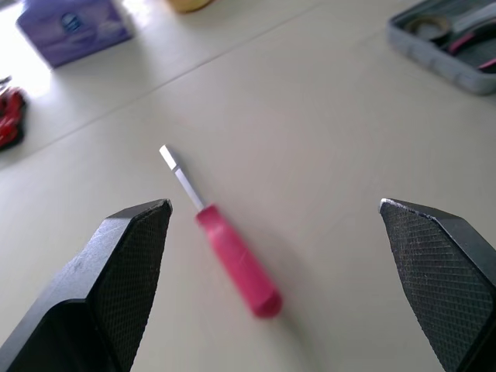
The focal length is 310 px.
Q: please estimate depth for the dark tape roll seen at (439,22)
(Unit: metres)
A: 0.285 metres.
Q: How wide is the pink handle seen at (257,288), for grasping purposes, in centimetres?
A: 1.8 centimetres.
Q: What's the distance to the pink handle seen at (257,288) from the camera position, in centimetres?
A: 17.2 centimetres.
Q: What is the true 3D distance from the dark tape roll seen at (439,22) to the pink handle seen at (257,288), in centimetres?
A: 29.1 centimetres.
